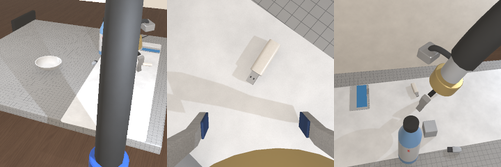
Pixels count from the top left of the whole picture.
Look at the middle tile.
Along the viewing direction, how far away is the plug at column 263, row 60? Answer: It's roughly 5.6 inches from the lens.
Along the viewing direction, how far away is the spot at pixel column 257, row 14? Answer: It's roughly 6.1 inches from the lens.
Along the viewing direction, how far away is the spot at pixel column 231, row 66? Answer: It's roughly 6.2 inches from the lens.
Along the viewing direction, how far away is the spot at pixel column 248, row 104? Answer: It's roughly 6.0 inches from the lens.
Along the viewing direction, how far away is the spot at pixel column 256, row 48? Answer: It's roughly 6.1 inches from the lens.
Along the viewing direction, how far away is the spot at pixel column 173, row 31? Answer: It's roughly 6.5 inches from the lens.
